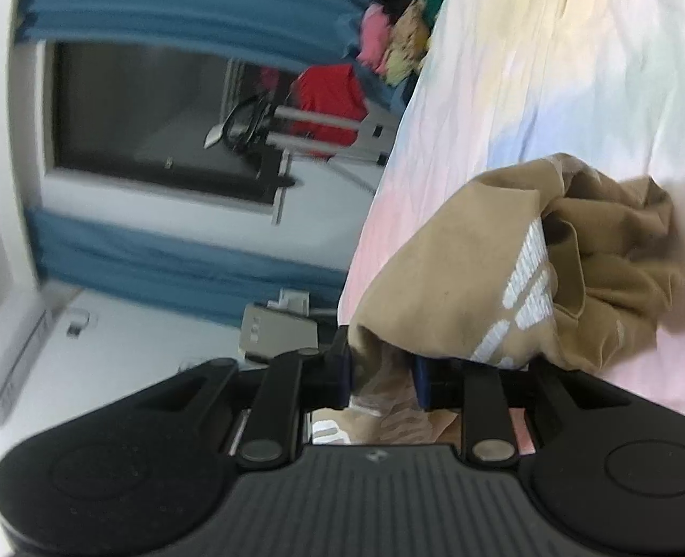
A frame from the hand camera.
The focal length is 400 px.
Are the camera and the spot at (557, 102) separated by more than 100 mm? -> Yes
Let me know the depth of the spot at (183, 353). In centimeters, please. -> 208.3 cm from the camera.
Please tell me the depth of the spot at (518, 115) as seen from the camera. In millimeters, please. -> Roughly 350 mm.
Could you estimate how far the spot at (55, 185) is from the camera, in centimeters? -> Looks like 184.0 cm.
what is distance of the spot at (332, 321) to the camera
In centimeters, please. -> It's roughly 197.3 cm from the lens.
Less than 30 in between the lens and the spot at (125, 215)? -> No
